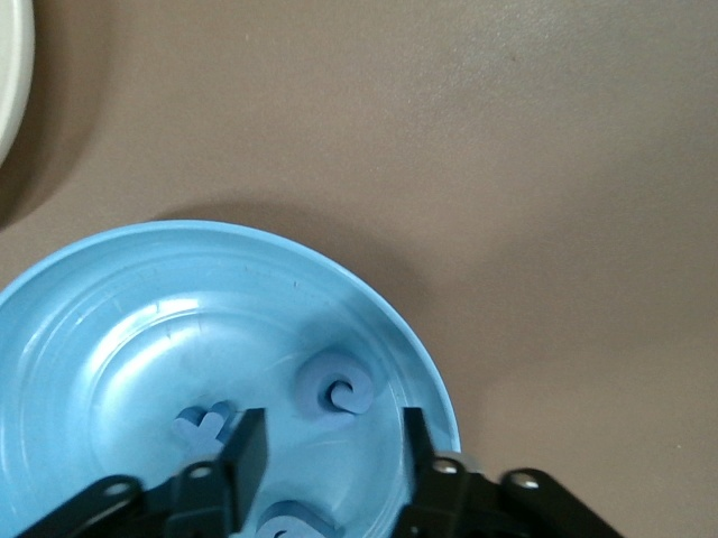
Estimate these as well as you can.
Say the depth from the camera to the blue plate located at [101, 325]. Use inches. 6.9 inches
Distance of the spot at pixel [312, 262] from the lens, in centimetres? 15.3 centimetres
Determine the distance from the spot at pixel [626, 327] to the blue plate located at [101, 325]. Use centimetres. 21.9 centimetres
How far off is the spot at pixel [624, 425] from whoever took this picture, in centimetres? 19.2 centimetres
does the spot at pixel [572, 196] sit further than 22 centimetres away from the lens no
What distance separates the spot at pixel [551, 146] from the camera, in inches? 6.7 inches
